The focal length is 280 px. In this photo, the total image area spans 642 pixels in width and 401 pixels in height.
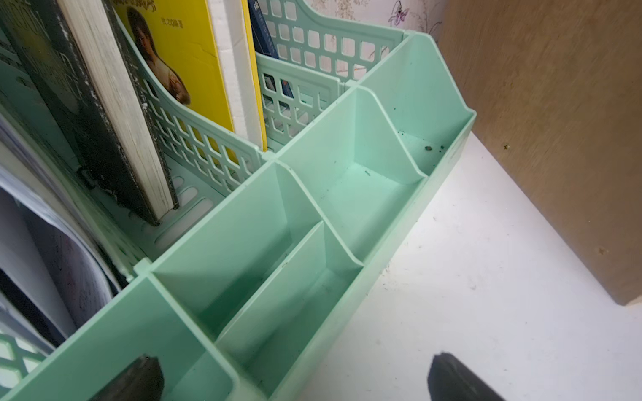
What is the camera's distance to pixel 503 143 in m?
0.248

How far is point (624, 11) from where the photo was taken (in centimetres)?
15.3

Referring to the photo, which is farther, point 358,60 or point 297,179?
point 358,60

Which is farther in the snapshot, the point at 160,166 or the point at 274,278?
the point at 160,166

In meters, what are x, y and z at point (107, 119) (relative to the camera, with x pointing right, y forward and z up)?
(-0.143, 0.179, 0.051)

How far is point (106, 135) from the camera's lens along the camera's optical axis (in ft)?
0.620

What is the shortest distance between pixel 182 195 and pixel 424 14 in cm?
36.5

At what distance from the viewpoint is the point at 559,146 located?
0.643 feet

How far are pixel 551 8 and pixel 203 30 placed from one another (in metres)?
0.221

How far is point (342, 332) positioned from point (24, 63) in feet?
1.045

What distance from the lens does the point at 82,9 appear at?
0.479ft

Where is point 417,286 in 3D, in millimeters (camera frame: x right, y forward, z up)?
(65, 199, -56)

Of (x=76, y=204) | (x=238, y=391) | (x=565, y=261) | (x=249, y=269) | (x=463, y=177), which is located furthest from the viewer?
(x=463, y=177)

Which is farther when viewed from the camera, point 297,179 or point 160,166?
point 160,166

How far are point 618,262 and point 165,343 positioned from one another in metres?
0.257

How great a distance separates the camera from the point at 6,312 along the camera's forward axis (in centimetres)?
10.0

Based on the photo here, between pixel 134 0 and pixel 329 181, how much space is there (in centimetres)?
19.7

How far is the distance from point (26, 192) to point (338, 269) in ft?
0.495

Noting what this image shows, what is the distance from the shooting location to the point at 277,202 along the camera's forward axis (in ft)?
0.556

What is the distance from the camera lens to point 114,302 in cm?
10.7

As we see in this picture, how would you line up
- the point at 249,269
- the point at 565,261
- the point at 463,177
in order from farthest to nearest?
1. the point at 463,177
2. the point at 565,261
3. the point at 249,269

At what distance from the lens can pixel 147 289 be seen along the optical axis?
0.116m

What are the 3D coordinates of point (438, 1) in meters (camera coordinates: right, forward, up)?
(0.145, 0.377, 0.234)
